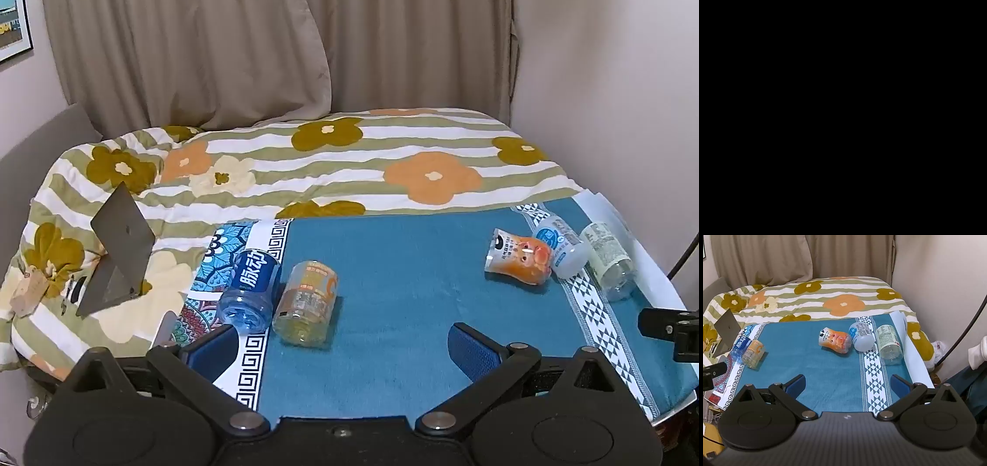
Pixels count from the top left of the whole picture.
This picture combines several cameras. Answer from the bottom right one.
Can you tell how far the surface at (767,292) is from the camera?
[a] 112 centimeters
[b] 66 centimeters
[a]

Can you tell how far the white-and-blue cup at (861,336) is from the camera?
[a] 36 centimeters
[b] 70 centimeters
[a]

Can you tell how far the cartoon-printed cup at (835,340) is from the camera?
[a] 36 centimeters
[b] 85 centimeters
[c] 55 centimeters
[a]

